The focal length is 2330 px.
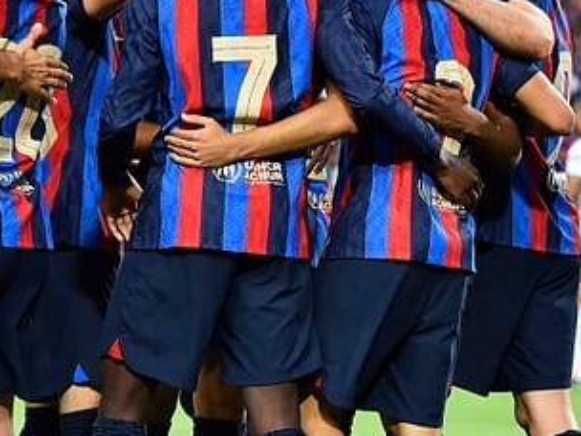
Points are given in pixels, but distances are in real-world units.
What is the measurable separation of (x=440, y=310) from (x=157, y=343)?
0.85 meters

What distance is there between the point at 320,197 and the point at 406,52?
0.49 metres

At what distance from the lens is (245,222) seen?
20.9 ft

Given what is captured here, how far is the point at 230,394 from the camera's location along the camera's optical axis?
7.45m

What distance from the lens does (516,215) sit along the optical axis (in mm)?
7039

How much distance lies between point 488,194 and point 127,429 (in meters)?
1.37

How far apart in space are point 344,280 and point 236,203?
0.44 meters

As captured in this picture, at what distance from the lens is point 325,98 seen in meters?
6.50

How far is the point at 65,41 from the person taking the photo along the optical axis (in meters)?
6.89

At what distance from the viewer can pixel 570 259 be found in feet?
23.4

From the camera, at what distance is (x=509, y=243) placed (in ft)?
23.1

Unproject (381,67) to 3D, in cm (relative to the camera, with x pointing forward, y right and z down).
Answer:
(677, 26, -44)

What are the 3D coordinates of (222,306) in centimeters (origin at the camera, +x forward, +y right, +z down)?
(641, -19, 24)

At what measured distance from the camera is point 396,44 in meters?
6.74

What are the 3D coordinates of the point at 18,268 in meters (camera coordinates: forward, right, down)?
(6.42, -0.75, 0.14)

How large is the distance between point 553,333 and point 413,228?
0.69 metres

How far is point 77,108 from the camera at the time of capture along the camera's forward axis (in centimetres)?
728

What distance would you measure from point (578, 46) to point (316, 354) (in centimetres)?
2937
